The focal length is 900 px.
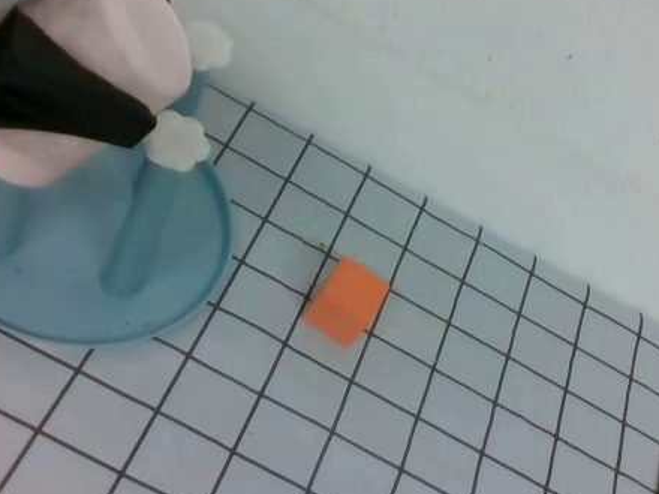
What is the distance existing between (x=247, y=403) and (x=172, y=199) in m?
0.142

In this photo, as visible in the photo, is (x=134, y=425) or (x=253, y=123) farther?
(x=253, y=123)

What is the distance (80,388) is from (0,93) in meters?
0.240

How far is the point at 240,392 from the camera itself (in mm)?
532

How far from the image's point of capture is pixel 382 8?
1.875 ft

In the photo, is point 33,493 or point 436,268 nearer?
point 33,493

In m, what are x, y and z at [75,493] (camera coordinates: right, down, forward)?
(-0.129, 0.126, 0.466)

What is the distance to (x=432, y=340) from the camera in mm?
609

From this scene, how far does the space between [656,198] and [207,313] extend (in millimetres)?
315

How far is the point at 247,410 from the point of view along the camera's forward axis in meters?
0.528

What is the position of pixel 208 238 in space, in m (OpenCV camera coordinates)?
(-0.077, -0.005, 0.578)

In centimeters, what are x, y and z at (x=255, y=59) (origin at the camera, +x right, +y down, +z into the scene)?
(-5.1, -13.1, 63.2)

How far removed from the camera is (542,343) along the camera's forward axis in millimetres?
647

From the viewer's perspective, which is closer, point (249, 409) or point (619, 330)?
point (249, 409)

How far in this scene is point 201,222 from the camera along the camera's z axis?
583 mm

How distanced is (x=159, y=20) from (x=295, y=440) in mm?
284

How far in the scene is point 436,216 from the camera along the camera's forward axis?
0.671 metres

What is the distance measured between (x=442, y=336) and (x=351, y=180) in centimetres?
13.2

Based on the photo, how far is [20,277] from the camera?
0.514 meters

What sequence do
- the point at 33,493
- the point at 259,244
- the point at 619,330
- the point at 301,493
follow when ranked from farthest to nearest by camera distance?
the point at 619,330, the point at 259,244, the point at 301,493, the point at 33,493

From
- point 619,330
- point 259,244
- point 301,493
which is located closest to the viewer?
point 301,493

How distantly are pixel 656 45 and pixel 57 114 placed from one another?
0.369 m

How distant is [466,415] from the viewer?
1.926 ft
